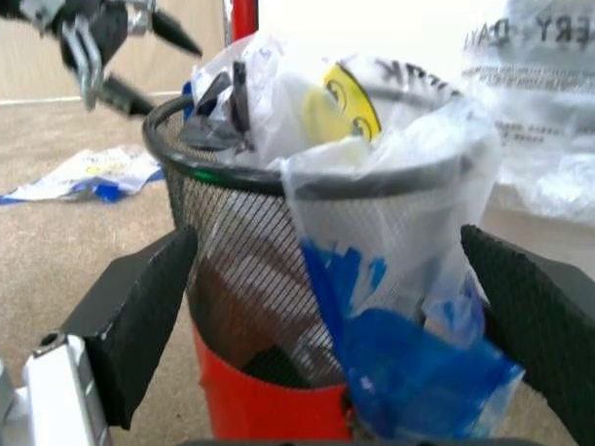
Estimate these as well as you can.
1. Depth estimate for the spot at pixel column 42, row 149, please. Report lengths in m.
It's about 1.085 m away.
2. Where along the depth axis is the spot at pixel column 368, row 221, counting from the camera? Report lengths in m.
I'd estimate 0.142 m.
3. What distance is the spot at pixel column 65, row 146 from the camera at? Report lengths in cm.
Looks like 111.7 cm.
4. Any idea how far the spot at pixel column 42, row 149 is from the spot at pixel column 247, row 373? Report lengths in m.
Estimated: 1.267 m.
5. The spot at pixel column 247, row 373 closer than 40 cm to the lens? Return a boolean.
True
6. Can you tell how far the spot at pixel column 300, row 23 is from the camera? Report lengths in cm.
The spot at pixel column 300, row 23 sits about 72.0 cm away.
